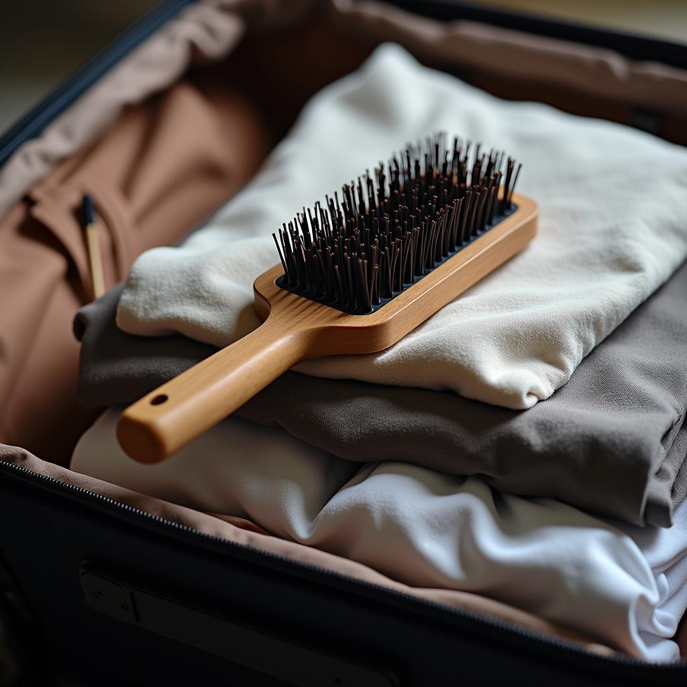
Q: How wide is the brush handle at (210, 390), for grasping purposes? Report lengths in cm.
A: 2.3cm
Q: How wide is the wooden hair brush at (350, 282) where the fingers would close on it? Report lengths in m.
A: 0.069m
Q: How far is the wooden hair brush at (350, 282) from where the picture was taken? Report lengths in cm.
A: 55.3cm
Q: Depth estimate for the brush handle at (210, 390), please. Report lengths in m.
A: 0.504m
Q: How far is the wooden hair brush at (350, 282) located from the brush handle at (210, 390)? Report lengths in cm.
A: 8.7cm
